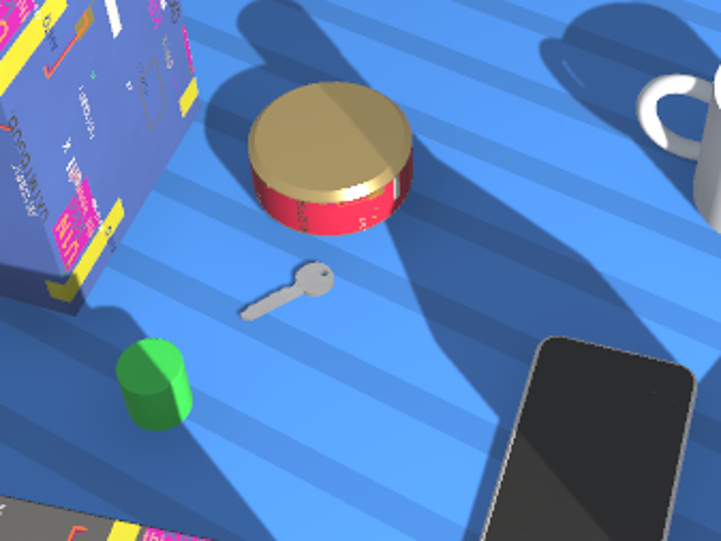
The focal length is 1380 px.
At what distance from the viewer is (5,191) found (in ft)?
2.030

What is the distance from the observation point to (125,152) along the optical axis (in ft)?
2.267

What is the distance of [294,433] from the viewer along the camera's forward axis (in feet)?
2.104

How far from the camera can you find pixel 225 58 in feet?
2.606

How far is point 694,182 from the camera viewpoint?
2.342 feet

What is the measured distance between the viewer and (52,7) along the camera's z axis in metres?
0.585

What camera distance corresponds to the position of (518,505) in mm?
604

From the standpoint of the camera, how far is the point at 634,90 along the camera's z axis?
76.4 cm
